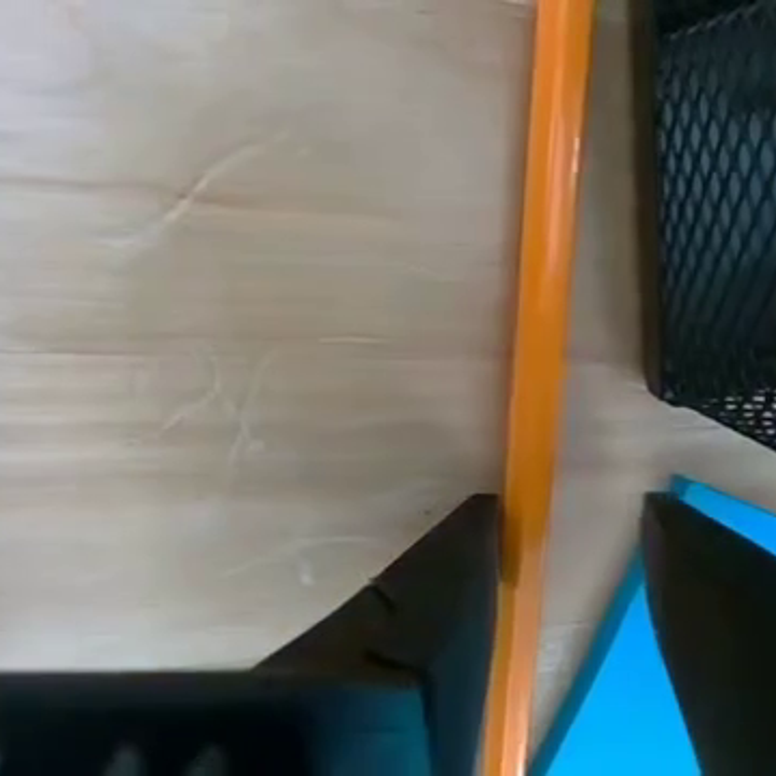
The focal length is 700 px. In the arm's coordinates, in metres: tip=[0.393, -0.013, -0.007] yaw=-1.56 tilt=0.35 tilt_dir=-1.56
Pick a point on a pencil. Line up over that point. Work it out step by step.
Pencil: at (539, 367)
Spot straight below the gripper: (559, 517)
Gap right in the picture ≈ -0.005 m
Gap up in the picture ≈ 0.026 m
Picture right, in the arm's axes = (cos(yaw), sin(yaw)) = (cos(-1.56), sin(-1.56)) = (0.011, -1.000)
Picture up, in the arm's axes = (-sin(yaw), cos(yaw)) = (1.000, 0.011)
Move = gap right × picture right + gap up × picture up = -0.005 × (0.011, -1.000) + 0.026 × (1.000, 0.011) = (0.026, 0.005) m
Goal = tip + move = (0.393, -0.013) + (0.026, 0.005) = (0.419, -0.008) m
Distance to move = √(0.026² + 0.005²) = 0.026 m
Lined up already (within 0.02 m)? 0.026 ≥ 0.02, so no
